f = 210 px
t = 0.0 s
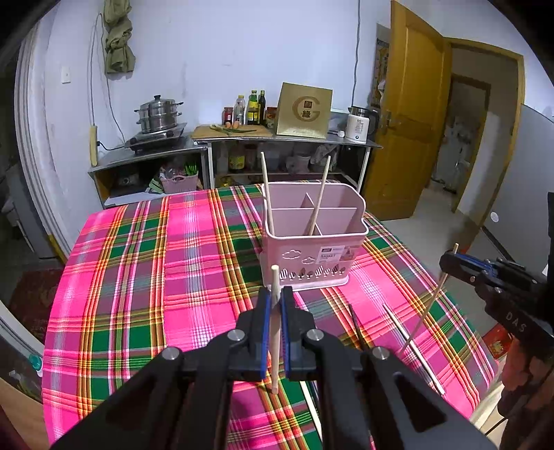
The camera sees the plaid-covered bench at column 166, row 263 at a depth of 0.35 meters.
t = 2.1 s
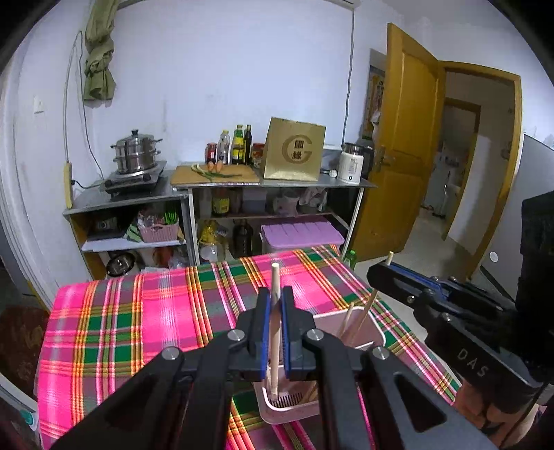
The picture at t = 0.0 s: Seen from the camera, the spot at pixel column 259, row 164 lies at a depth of 1.47 meters.
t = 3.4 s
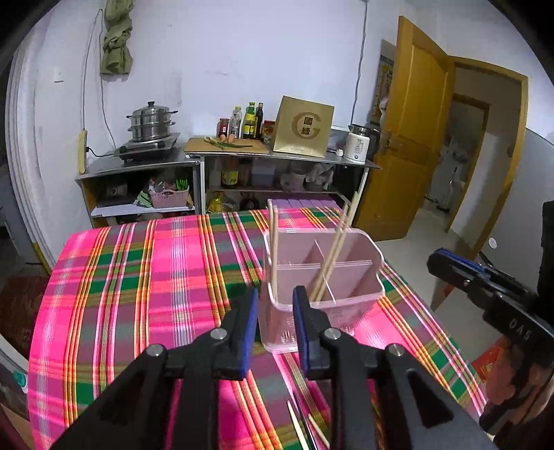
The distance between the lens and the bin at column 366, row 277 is 0.27 meters.
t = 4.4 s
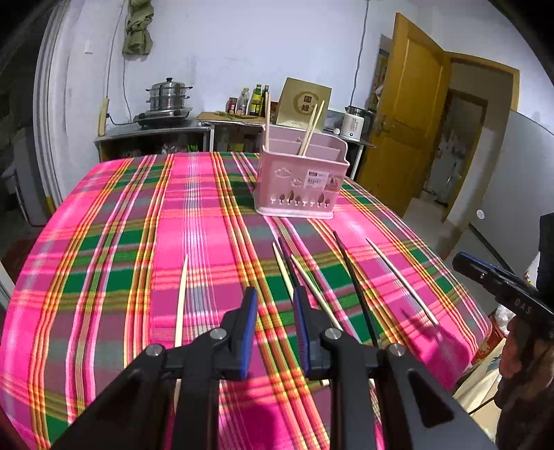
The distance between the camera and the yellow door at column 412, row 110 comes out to 1.24 meters.
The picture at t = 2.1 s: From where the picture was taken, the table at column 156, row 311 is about 0.36 meters away.
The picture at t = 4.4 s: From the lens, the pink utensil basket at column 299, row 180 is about 0.33 meters away.
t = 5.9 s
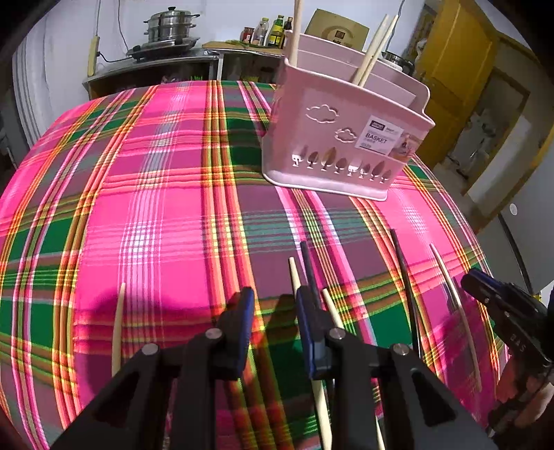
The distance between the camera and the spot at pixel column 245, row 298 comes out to 0.11 meters.
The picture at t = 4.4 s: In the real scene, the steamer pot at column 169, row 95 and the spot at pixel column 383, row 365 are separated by 1.43 meters, point to point.
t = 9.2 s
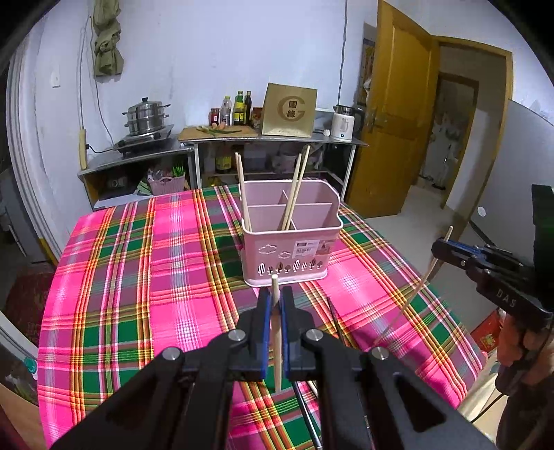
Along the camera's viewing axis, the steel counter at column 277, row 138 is 1.09 meters out.
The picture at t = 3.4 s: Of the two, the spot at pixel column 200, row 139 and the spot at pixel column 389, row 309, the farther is the spot at pixel column 200, row 139.
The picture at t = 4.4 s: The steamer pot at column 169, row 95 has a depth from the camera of 0.95 meters.
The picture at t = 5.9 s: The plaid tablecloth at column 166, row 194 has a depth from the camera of 0.16 meters.
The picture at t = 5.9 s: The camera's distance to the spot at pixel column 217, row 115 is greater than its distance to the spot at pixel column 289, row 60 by 0.13 meters.
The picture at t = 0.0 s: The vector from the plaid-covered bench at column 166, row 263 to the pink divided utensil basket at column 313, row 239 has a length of 0.26 meters.
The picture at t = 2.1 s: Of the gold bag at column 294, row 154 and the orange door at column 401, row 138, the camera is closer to the gold bag.
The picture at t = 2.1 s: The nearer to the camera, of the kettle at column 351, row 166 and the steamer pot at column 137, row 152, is the steamer pot.
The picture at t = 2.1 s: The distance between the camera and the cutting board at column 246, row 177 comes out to 1.03 meters.
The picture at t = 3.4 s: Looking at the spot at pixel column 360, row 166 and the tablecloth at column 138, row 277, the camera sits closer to the tablecloth at column 138, row 277.
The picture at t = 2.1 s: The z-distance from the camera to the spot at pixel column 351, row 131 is 1.47 meters.
